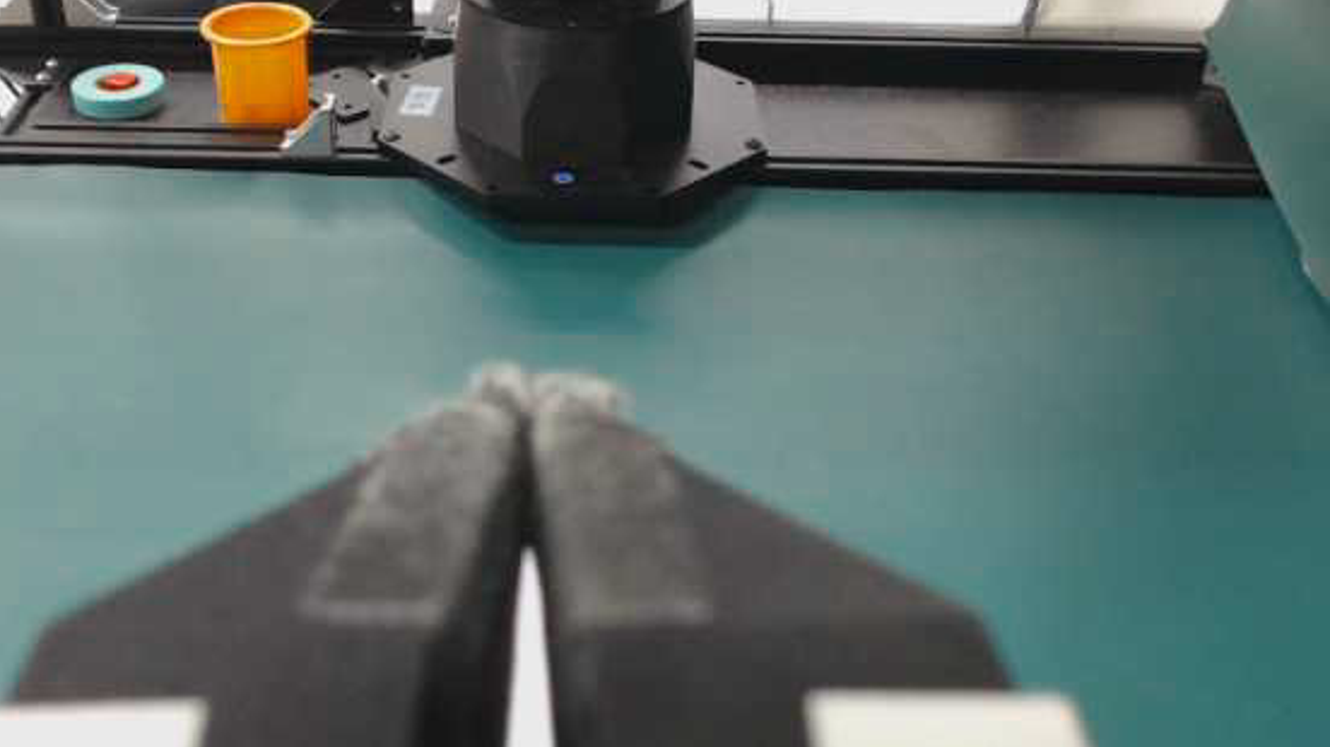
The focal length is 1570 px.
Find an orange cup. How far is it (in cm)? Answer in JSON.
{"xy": [259, 61], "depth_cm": 87.2}
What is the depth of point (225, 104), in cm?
89.7
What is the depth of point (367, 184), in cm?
85.3
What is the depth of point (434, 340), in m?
0.71
